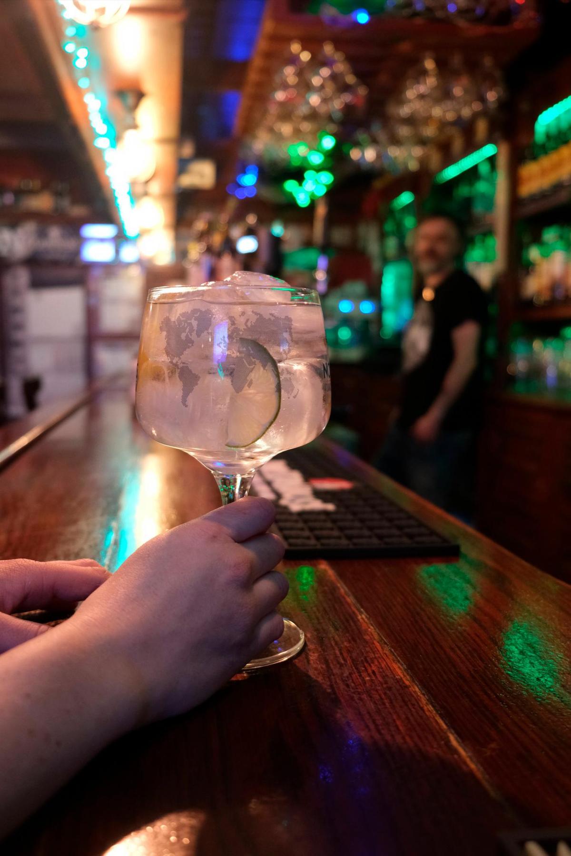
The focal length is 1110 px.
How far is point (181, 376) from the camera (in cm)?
58.0
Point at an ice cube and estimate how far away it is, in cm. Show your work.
Pixel: (260, 286)
Edges: (227, 277), (290, 296)
Apparent size = √((290 - 227)² + (296 - 277)²) = 66 px
True size ≈ 3.5 cm
Distance from the camera = focal length × true size / apparent size = 1110 × 3.5 / 66 = 58.9 cm
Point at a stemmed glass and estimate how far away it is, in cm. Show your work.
Pixel: (235, 381)
Edges: (218, 282), (277, 662)
Apparent size = √((277 - 218)² + (662 - 282)²) = 385 px
True size ≈ 20.2 cm
Distance from the camera = focal length × true size / apparent size = 1110 × 20.2 / 385 = 58.2 cm
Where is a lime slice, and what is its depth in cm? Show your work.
Pixel: (252, 394)
Edges: (244, 448), (259, 342)
Apparent size = √((259 - 244)² + (448 - 342)²) = 107 px
True size ≈ 5.5 cm
Distance from the camera = focal length × true size / apparent size = 1110 × 5.5 / 107 = 57.1 cm
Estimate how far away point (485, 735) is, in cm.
50.2
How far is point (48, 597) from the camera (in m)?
0.607
